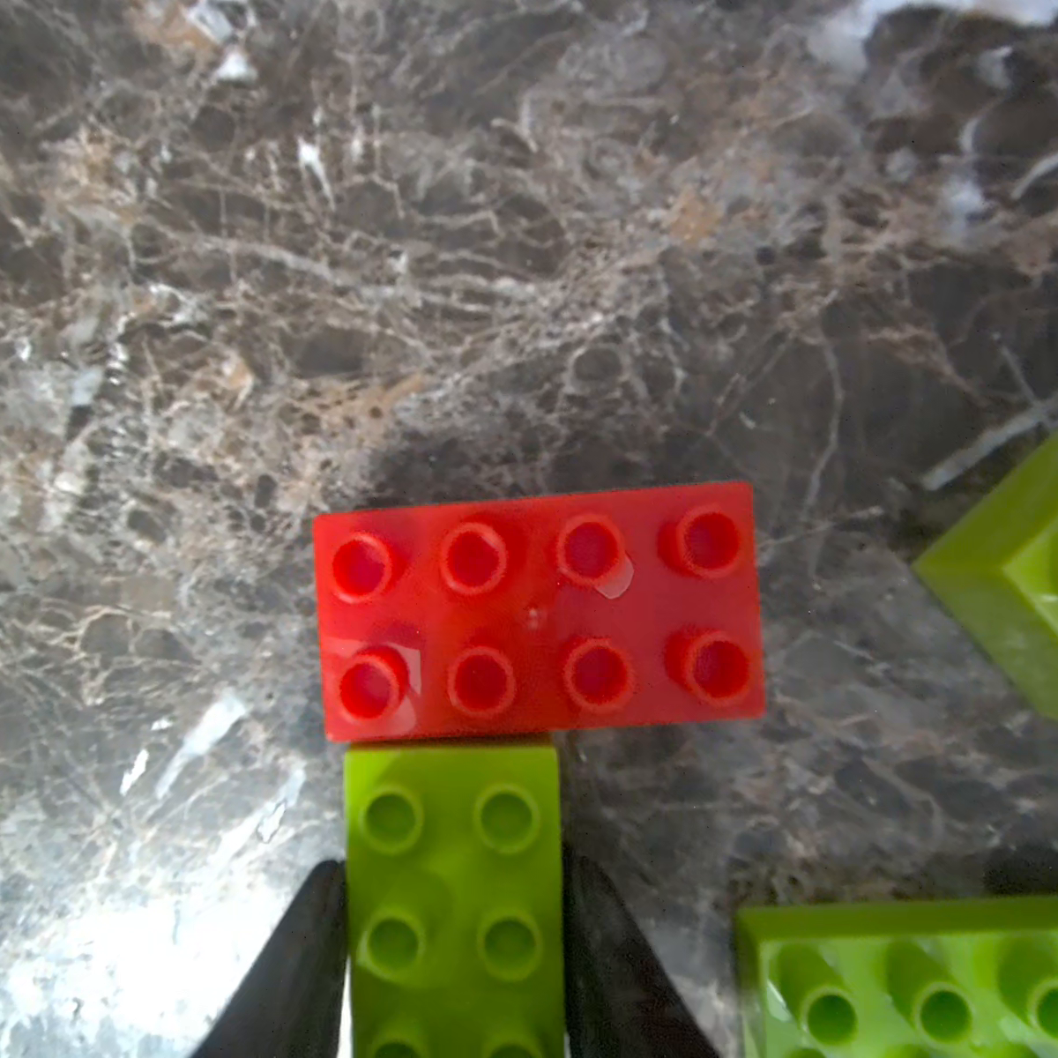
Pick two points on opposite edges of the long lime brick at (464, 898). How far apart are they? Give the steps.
Actual size ≈ 3.0 cm
Edges: (347, 900), (563, 897)
Size in the image = √((563 - 347)² + (900 - 897)²) = 216 px
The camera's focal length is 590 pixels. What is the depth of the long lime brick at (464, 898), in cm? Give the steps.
Distance = focal length × actual size / size in the image = 590 × 3.0 / 216 = 8.2 cm
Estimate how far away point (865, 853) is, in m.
0.10
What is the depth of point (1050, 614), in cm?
8.2
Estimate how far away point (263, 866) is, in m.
0.11
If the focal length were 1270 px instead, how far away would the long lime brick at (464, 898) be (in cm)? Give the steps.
Distance = focal length × actual size / size in the image = 1270 × 3.0 / 216 = 17.6 cm
